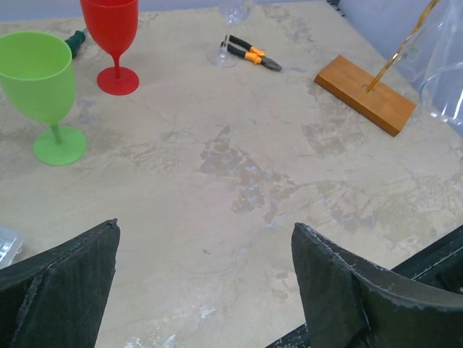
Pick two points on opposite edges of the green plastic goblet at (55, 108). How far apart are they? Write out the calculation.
Real span ≈ 18.1 cm
Edge pixels: (16, 32), (80, 156)
Apparent span = √((80 - 16)² + (156 - 32)²) = 140 px
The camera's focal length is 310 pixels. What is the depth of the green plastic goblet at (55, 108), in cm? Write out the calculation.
Distance from the camera = focal length × real span / apparent span = 310 × 18.1 / 140 = 40.1 cm
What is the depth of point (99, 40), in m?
0.466
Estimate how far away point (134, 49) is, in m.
0.627
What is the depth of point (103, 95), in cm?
54.6
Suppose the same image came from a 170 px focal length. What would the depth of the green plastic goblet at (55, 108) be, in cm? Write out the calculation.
Distance from the camera = focal length × real span / apparent span = 170 × 18.1 / 140 = 22.0 cm
